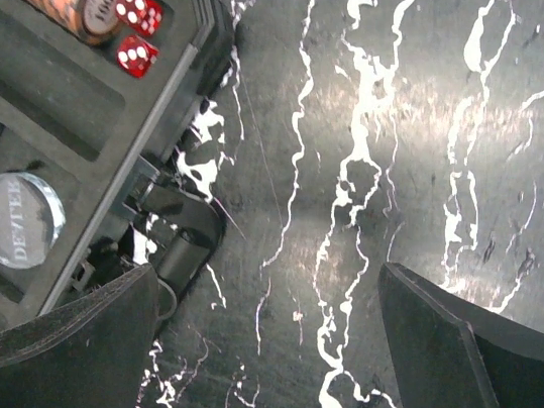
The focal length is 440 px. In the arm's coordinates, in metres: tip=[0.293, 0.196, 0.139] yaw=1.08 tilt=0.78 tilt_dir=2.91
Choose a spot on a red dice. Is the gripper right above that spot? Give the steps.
Red dice: pixel (139, 9)
Where the gripper would land: (319, 222)
Gap right in the image ≈ -0.086 m
Gap up in the image ≈ 0.115 m
Image right, in the arm's axes = (cos(yaw), sin(yaw)) = (cos(1.08), sin(1.08)) = (0.471, 0.882)
Image up, in the arm's axes = (-sin(yaw), cos(yaw)) = (-0.882, 0.471)
Move = gap right * image right + gap up * image up = -0.086 * (0.471, 0.882) + 0.115 * (-0.882, 0.471) = (-0.142, -0.022) m
New position = tip + move = (0.293, 0.196) + (-0.142, -0.022) = (0.151, 0.174) m
Distance to move = sqrt((-0.142)^2 + (-0.022)^2) = 0.144 m
Lined up (within 0.02 m)? 0.144 >= 0.02, so no
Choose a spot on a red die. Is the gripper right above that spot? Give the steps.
Red die: pixel (136, 52)
Where the gripper would land: (319, 222)
Gap right in the image ≈ -0.089 m
Gap up in the image ≈ 0.094 m
Image right, in the arm's axes = (cos(yaw), sin(yaw)) = (cos(1.08), sin(1.08)) = (0.471, 0.882)
Image up, in the arm's axes = (-sin(yaw), cos(yaw)) = (-0.882, 0.471)
Move = gap right * image right + gap up * image up = -0.089 * (0.471, 0.882) + 0.094 * (-0.882, 0.471) = (-0.125, -0.034) m
New position = tip + move = (0.293, 0.196) + (-0.125, -0.034) = (0.168, 0.162) m
Distance to move = sqrt((-0.125)^2 + (-0.034)^2) = 0.130 m
Lined up (within 0.02 m)? 0.130 >= 0.02, so no
